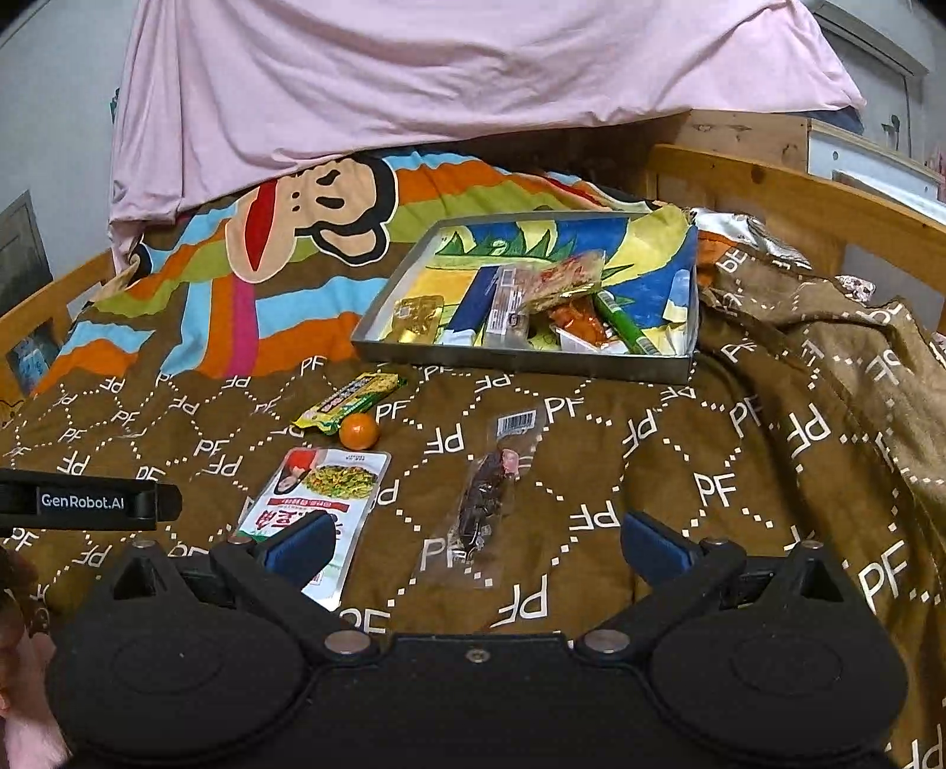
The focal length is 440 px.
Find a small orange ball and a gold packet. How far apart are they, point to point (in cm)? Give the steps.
Small orange ball: pixel (359, 430), depth ≈ 35.8 cm
Gold packet: pixel (415, 321), depth ≈ 49.7 cm
Gap in the image plane ≈ 12.1 cm
Depth gap = 49.7 - 35.8 = 13.9 cm
Total distance = √(gap in the image plane² + depth gap²) = √(12.1² + 13.9²) = 18.4 cm
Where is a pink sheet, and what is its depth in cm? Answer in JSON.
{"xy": [237, 94], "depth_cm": 65.0}
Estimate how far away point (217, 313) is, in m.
0.535
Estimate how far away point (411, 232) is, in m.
0.601
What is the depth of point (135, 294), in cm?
60.6
